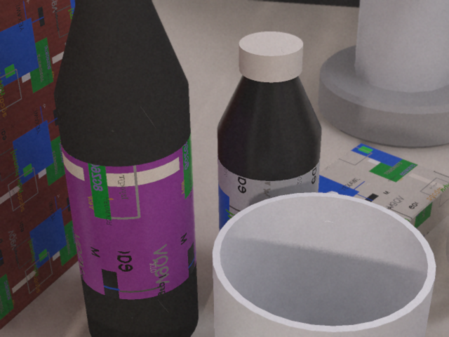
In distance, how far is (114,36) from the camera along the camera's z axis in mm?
299

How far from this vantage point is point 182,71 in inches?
12.86

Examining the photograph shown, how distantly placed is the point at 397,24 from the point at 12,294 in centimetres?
32.3

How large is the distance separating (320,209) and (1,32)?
0.17 metres

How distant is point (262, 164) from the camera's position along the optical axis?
13.83 inches

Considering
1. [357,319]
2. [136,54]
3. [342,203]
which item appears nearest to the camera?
[136,54]

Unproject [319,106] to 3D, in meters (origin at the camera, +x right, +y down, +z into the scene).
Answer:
(0.077, -0.050, 0.600)

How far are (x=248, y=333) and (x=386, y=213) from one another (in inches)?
3.46

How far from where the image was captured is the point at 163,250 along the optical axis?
1.141ft

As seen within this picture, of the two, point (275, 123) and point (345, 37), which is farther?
point (345, 37)

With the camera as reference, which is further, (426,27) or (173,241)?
(426,27)

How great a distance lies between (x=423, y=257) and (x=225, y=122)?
4.52 inches

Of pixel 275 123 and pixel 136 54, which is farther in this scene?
pixel 275 123

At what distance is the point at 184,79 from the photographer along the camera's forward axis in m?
0.33

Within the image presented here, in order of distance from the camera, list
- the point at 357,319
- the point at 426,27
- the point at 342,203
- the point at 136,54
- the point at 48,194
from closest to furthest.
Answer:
the point at 136,54, the point at 342,203, the point at 357,319, the point at 48,194, the point at 426,27

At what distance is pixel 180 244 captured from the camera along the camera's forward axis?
35.5 centimetres

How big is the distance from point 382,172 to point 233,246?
0.18m

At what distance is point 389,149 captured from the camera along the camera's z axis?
21.83 inches

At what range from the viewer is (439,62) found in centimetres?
54.8

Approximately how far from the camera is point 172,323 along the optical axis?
0.37 m

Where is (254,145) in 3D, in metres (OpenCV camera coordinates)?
(0.014, -0.011, 0.349)

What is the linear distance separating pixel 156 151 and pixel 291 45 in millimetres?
82

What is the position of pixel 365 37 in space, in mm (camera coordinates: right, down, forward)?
(107, -99, 561)
